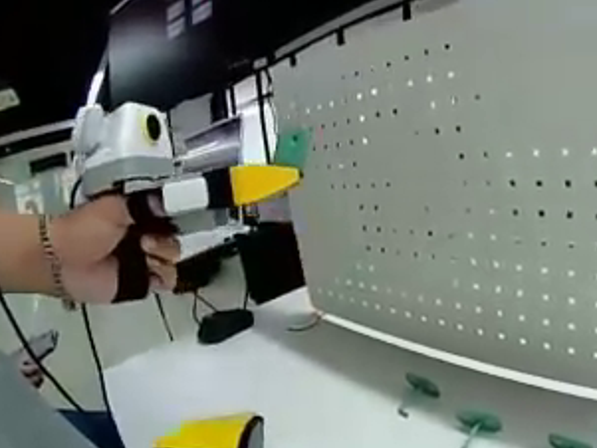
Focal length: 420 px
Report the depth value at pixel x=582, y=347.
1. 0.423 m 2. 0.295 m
2
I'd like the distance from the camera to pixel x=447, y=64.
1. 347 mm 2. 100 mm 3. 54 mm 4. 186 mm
1
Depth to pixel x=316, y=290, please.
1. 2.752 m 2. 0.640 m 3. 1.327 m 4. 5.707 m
2
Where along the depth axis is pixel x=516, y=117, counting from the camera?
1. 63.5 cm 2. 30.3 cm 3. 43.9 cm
2
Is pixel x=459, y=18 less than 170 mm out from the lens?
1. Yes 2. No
2
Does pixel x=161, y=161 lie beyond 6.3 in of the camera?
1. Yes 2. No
1
